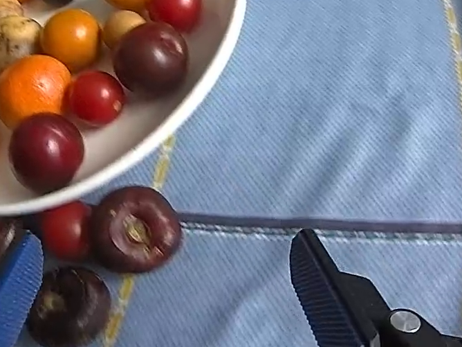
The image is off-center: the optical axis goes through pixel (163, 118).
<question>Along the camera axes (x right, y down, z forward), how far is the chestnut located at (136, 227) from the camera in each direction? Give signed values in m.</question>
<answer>(-0.014, 0.045, 0.186)</answer>
